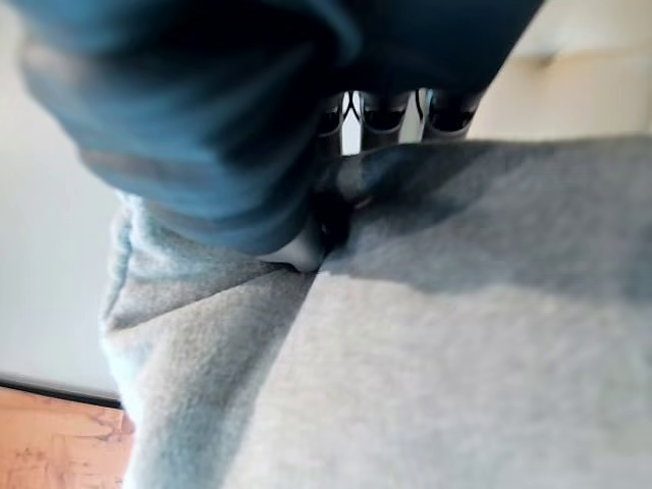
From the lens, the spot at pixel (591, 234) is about 66 mm away.
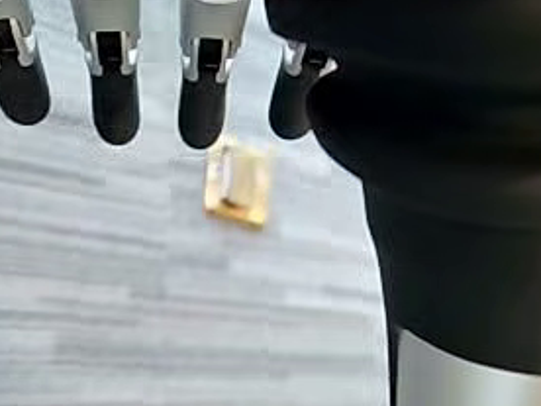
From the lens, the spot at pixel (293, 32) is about 69 mm away.
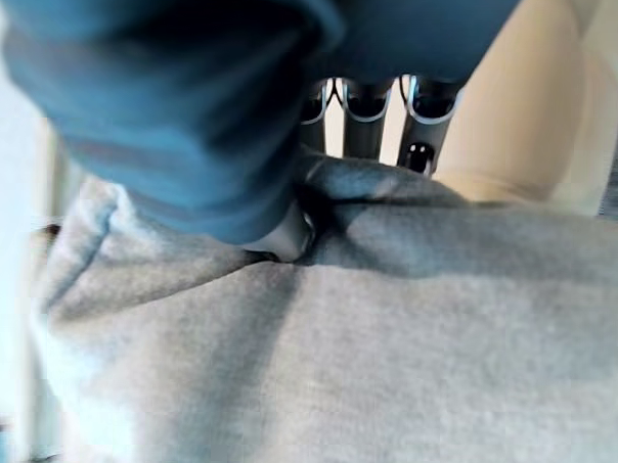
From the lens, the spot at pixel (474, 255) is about 85 mm away.
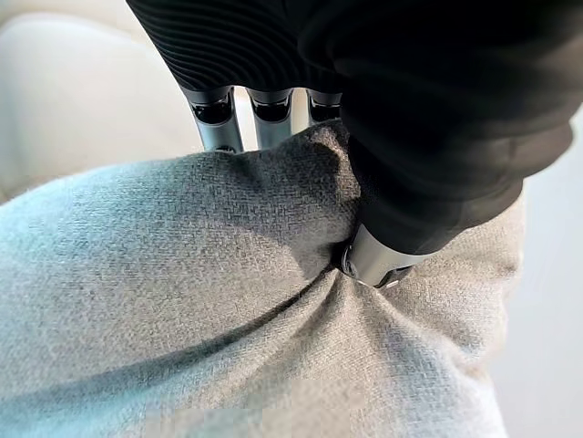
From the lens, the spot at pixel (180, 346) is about 81 mm away.
